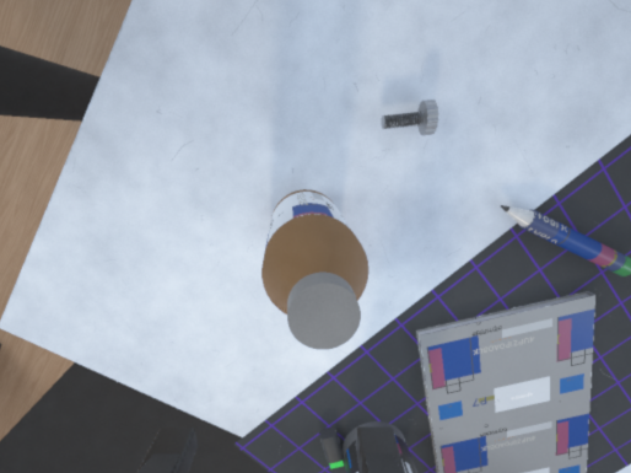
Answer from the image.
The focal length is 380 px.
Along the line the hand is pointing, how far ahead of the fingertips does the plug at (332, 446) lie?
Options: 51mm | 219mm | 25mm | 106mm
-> 219mm
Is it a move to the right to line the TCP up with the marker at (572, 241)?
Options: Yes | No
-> Yes
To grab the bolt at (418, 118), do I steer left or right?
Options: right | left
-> right
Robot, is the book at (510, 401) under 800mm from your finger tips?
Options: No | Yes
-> Yes
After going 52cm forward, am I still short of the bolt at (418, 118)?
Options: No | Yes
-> No
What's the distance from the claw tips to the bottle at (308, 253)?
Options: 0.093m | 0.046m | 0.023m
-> 0.093m
